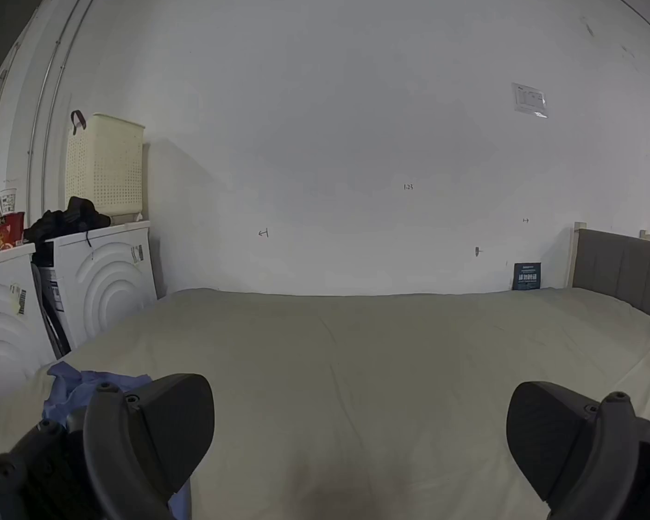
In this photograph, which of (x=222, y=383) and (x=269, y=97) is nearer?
(x=222, y=383)

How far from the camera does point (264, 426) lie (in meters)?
0.397

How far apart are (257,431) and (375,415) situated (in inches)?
8.28

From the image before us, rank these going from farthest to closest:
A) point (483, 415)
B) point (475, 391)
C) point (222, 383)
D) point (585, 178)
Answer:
point (585, 178) > point (222, 383) > point (475, 391) > point (483, 415)

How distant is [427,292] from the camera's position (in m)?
1.117

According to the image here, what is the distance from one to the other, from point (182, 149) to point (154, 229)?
1.460 feet

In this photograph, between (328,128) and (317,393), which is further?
(328,128)

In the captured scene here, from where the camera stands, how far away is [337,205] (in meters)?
1.101

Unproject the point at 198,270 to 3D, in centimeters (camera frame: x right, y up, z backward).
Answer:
(-64.5, -5.5, -124.5)

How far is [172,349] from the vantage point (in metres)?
0.638

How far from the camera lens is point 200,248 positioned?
1220 mm

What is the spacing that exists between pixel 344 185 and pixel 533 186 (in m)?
0.915

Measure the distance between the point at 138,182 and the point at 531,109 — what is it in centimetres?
200.6

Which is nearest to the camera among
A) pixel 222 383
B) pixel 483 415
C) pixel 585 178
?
pixel 483 415

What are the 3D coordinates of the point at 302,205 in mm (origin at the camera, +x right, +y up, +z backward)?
(-101, 234, -1121)

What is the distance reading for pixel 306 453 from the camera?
339mm

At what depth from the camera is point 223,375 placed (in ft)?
1.790

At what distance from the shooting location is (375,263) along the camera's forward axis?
1.123 metres

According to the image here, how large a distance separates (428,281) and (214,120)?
4.151 feet

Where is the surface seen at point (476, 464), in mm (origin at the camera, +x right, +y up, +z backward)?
(212, -310, -266)

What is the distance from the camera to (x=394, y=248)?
110.3cm

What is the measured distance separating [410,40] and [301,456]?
1.512 metres
